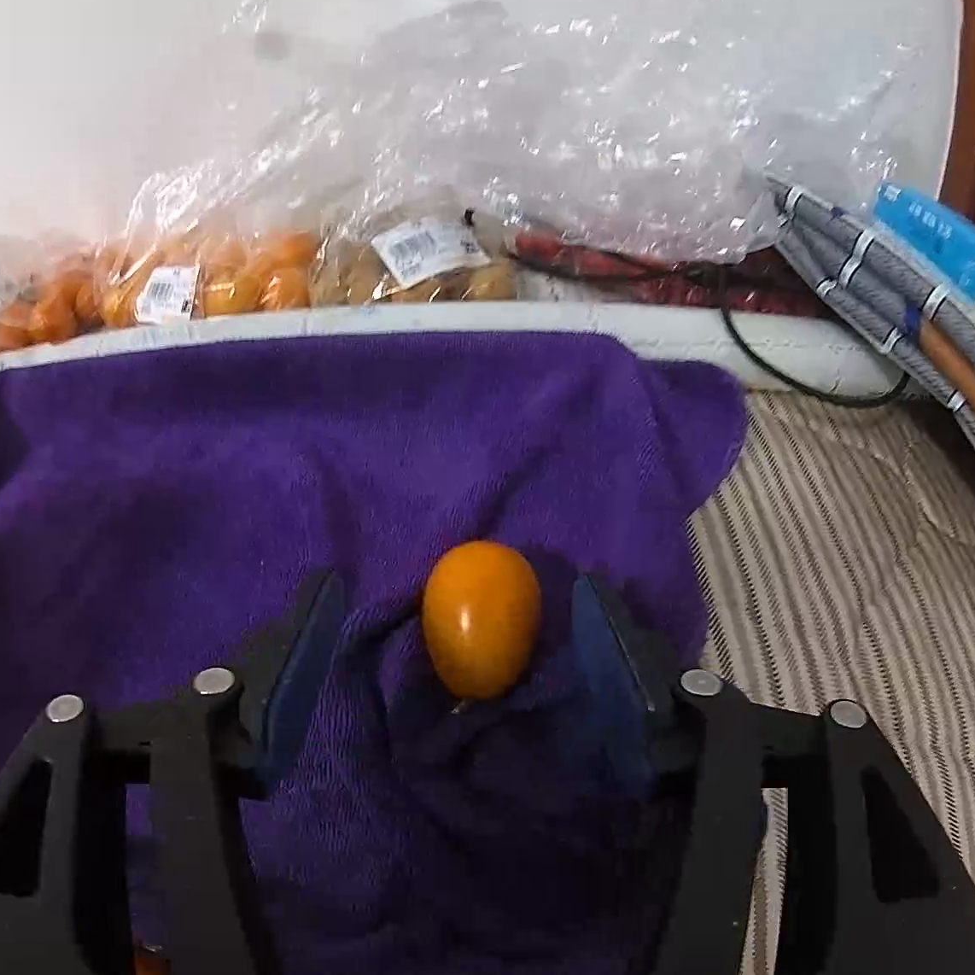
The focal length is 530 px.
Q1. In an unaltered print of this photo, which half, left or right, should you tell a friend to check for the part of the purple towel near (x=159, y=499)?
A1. Left

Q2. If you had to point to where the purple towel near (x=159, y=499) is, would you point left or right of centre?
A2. Left

